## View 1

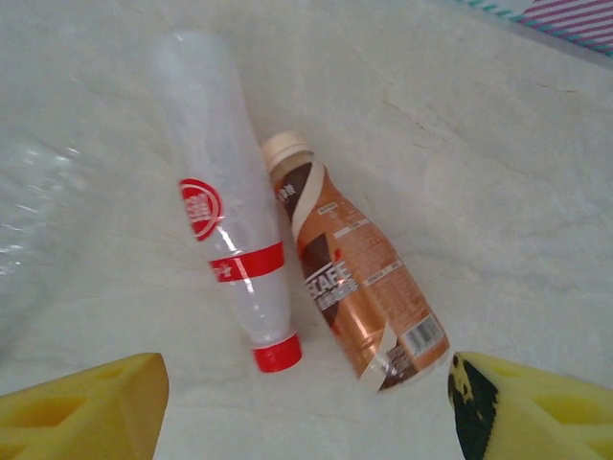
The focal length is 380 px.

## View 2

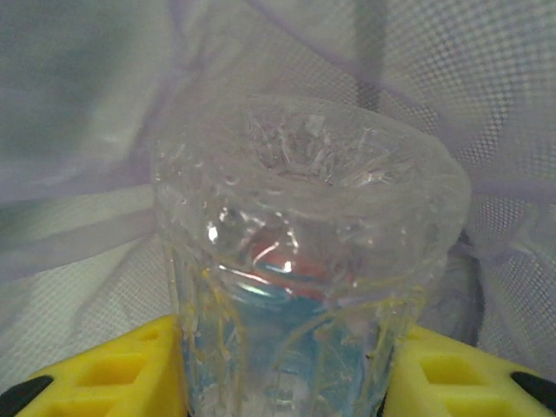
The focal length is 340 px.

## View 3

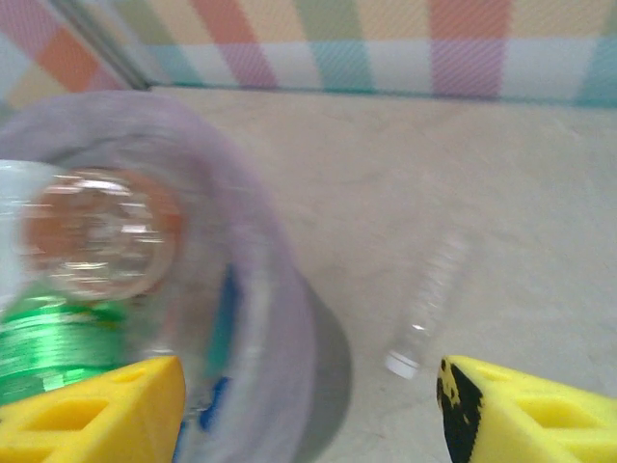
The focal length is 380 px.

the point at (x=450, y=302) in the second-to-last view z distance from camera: 25 cm
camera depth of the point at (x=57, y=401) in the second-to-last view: 6 cm
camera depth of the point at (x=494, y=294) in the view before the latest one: 21 cm
